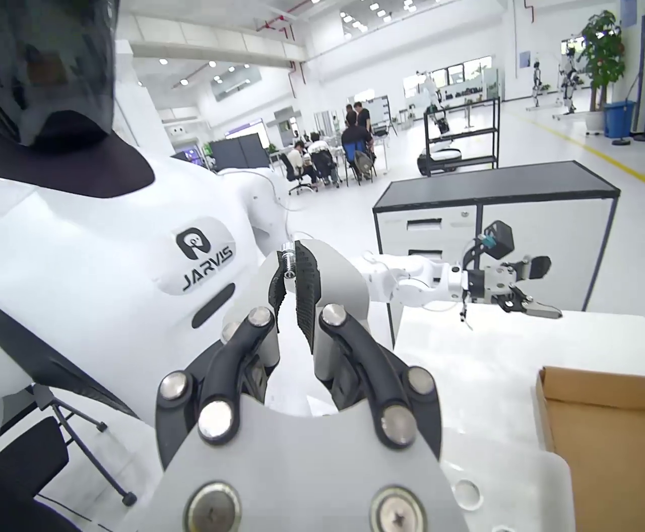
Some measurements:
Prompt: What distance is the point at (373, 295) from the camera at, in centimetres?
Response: 57.0

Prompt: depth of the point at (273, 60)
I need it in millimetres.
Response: 5697

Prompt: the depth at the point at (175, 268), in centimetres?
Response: 23.5

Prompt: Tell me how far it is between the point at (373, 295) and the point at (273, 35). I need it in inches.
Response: 293.8

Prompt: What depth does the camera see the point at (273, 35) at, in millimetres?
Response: 5597

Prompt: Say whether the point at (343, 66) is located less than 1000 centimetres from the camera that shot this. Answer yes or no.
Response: Yes.

